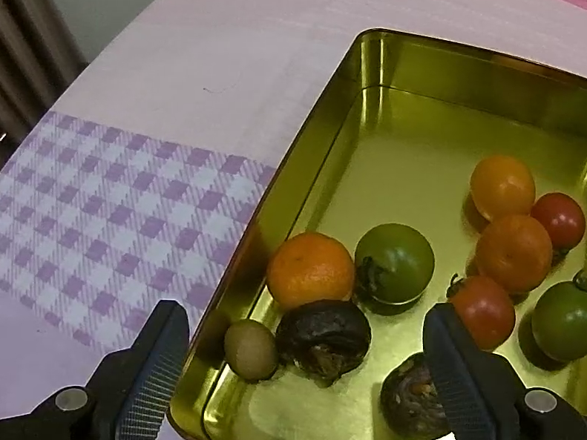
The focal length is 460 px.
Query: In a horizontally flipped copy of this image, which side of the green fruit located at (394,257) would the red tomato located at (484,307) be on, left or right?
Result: left
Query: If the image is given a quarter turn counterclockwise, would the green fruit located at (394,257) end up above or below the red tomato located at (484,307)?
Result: below
